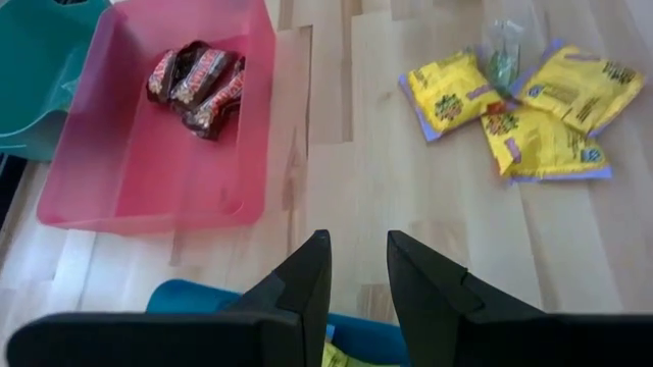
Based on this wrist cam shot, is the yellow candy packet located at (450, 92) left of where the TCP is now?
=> No.
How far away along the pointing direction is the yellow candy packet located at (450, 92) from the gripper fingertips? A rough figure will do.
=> I'd say 0.20 metres.
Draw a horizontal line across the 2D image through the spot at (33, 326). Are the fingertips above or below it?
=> The fingertips appear above the spot at (33, 326) in the 2D image.
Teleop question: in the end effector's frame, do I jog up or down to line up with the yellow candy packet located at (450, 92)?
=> It's up in the gripper's frame.
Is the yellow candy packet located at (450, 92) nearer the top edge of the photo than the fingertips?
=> Yes.
